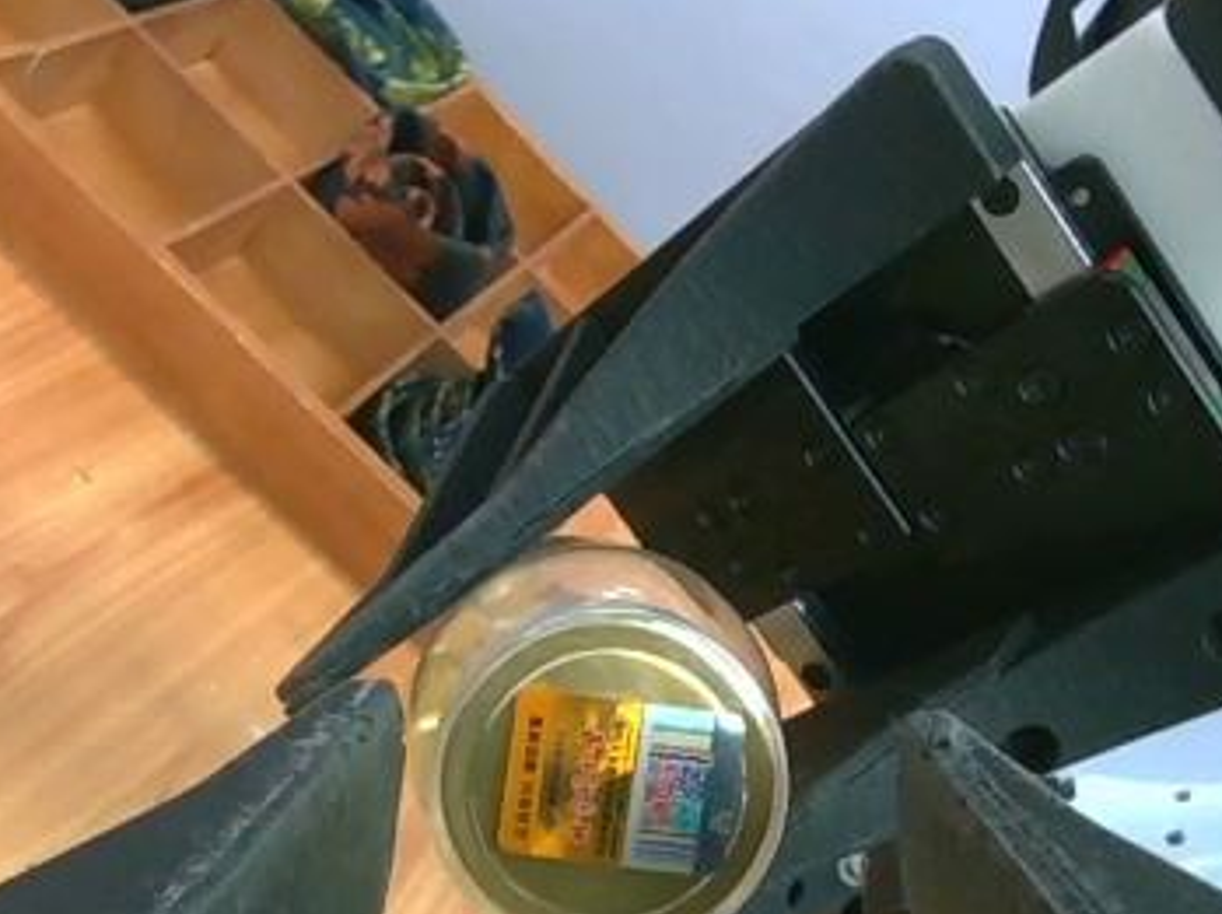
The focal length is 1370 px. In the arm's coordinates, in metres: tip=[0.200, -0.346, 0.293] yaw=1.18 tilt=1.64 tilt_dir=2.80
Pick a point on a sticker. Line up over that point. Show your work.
Sticker: pixel (625, 786)
Going straight down, the gripper lands at: (644, 732)
Offset right in the picture ≈ 0.000 m
Offset up in the picture ≈ -0.005 m
Picture right, in the arm's axes = (cos(yaw), sin(yaw)) = (cos(1.18), sin(1.18)) = (0.381, 0.925)
Picture up, in the arm's axes = (-sin(yaw), cos(yaw)) = (-0.925, 0.381)
Move = offset right × picture right + offset up × picture up = 0.000 × (0.381, 0.925) + (-0.005) × (-0.925, 0.381) = (0.005, -0.002) m
Goal = tip + move = (0.200, -0.346) + (0.005, -0.002) = (0.205, -0.348) m
Distance to move = √(0.005² + (-0.002)²) = 0.005 m
Lined up before the move (within 0.02 m)? 0.005 < 0.02, so yes
